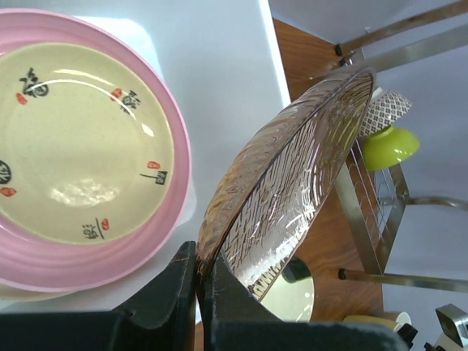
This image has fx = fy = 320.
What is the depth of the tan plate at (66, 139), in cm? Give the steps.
Actual span ≈ 14.6 cm
Opposite edges: (23, 227), (112, 59)
Apparent span = √((112 - 23)² + (227 - 59)²) = 190 px
Depth = focal length · actual span / apparent span = 320 · 14.6 / 190 = 24.6 cm
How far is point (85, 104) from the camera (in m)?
0.249
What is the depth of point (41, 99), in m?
0.228
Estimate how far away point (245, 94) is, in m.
0.296
